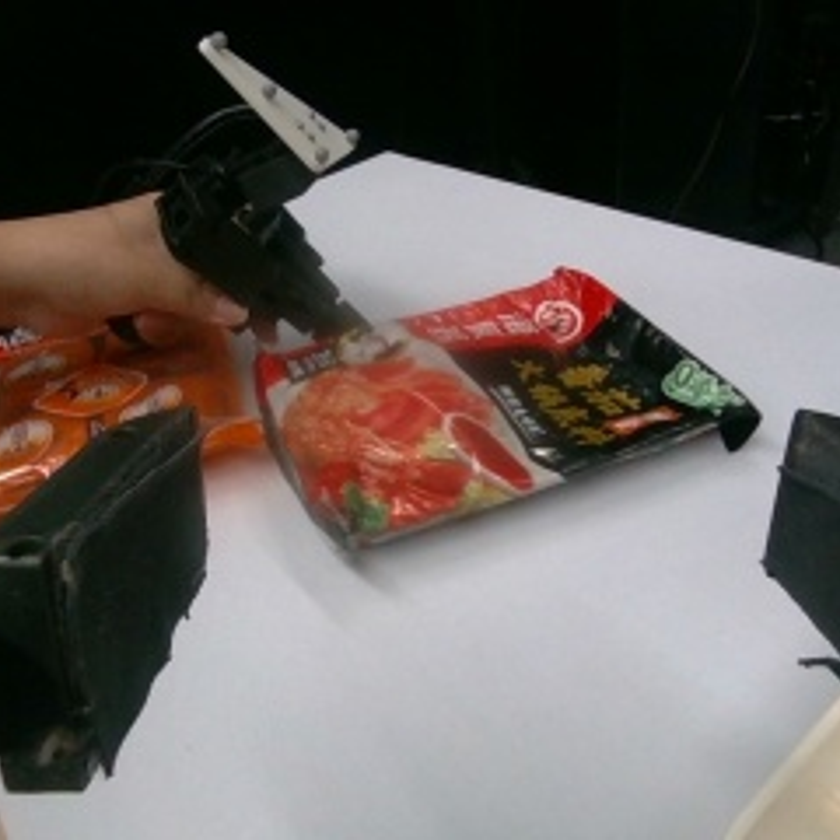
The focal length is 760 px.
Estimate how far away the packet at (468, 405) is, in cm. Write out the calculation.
Actual size ≈ 19.4 cm
Endpoints: (279, 456), (682, 349)
Size in pixels = sqrt((682 - 279)^2 + (456 - 349)^2) = 417 px
Depth = focal length * actual size / size in pixels = 760 * 19.4 / 417 = 35.4 cm
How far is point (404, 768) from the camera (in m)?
0.24
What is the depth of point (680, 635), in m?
0.27
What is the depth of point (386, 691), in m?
0.27
